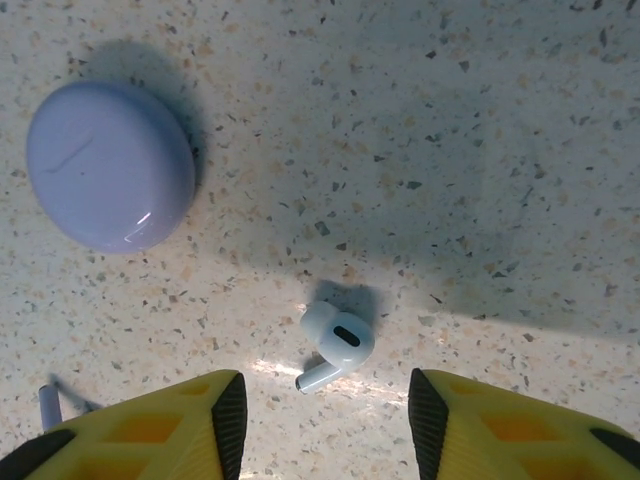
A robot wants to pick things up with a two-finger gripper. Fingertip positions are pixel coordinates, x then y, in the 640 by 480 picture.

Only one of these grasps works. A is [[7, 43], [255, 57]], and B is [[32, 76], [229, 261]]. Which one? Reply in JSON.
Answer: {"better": "B", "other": "slips"}

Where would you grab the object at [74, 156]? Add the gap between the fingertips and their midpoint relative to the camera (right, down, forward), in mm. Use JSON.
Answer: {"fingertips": [[107, 44], [151, 279]], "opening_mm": 71, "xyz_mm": [-58, -23, 119]}

